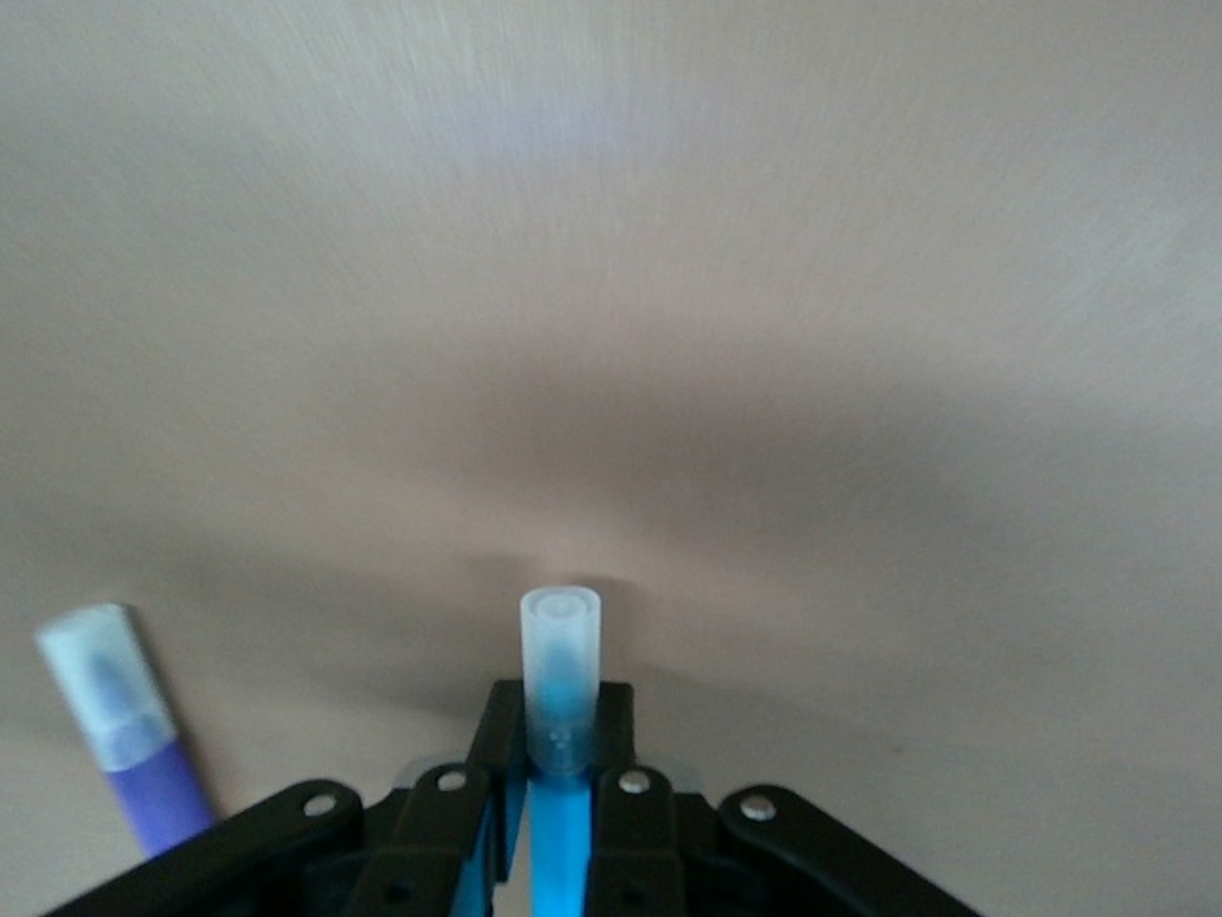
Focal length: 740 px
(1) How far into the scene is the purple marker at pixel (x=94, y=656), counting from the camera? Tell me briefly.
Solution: Estimated at 6.5 inches.
